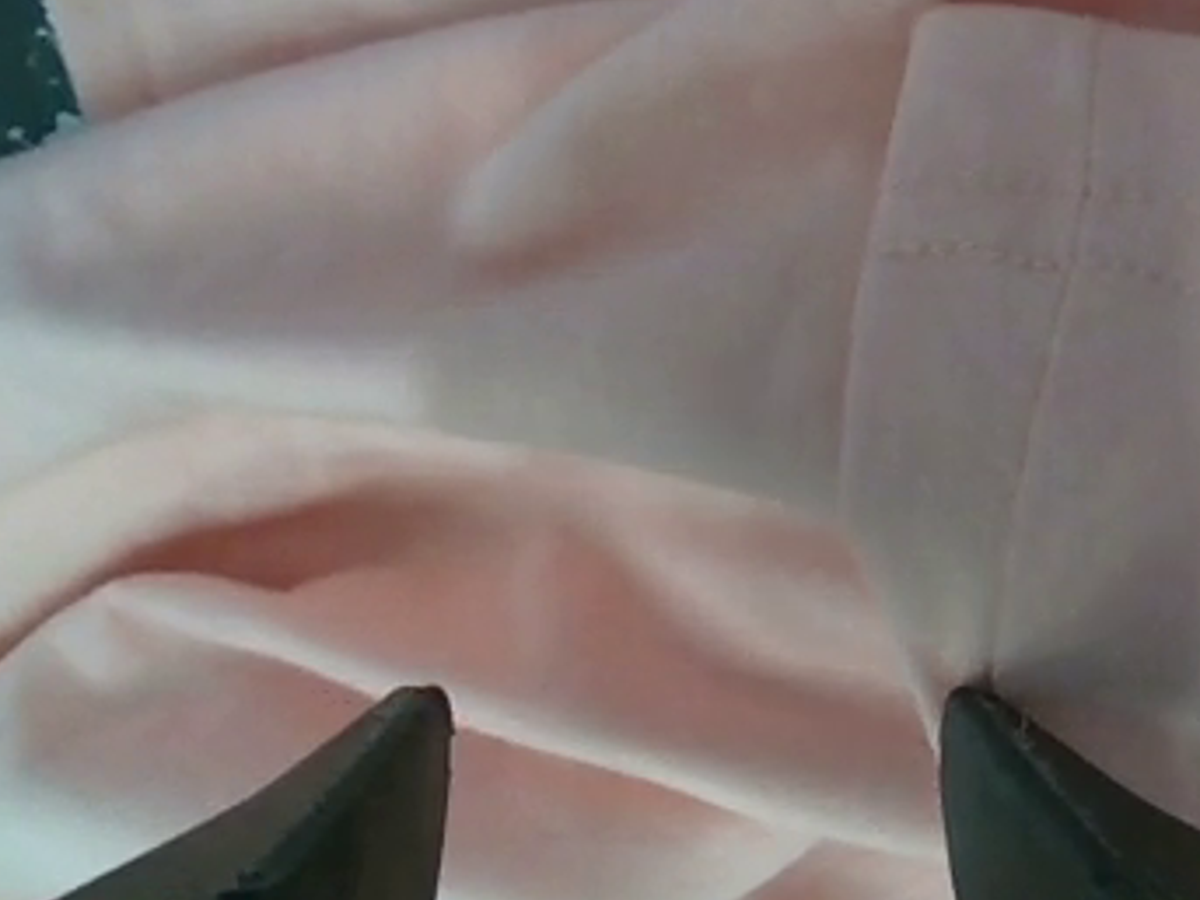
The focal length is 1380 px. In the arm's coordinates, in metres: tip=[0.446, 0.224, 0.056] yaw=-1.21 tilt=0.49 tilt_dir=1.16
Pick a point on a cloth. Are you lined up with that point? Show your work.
Cloth: at (750, 218)
Going straight down, the gripper lands at: (749, 625)
Error right in the picture ~ -0.003 m
Error up in the picture ~ 0.047 m
Picture right, in the arm's axes = (cos(yaw), sin(yaw)) = (cos(-1.21), sin(-1.21)) = (0.353, -0.936)
Picture up, in the arm's axes = (-sin(yaw), cos(yaw)) = (0.936, 0.353)
Move = error right * picture right + error up * picture up = -0.003 * (0.353, -0.936) + 0.047 * (0.936, 0.353) = (0.043, 0.019) m
Target = tip + move = (0.446, 0.224) + (0.043, 0.019) = (0.489, 0.243) m
Distance to move = sqrt(0.043**2 + 0.019**2) = 0.047 m
Lined up (within 0.02 m)? 0.047 >= 0.02, so no
